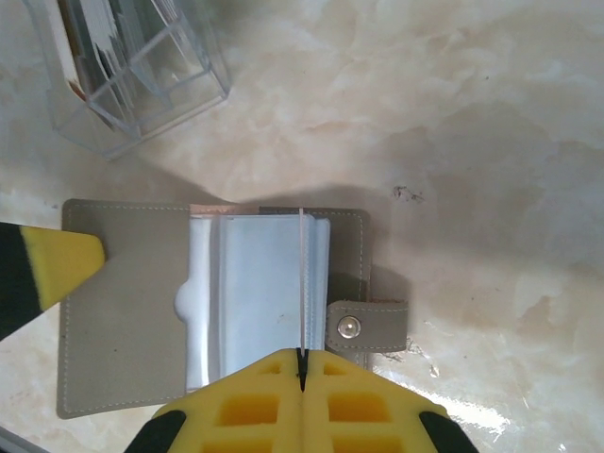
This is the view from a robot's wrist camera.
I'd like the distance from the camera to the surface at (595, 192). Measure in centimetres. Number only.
14.6

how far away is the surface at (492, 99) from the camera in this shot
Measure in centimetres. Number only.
15.8

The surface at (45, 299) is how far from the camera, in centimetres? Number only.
15.0

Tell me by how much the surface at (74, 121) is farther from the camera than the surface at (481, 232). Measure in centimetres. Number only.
8.3

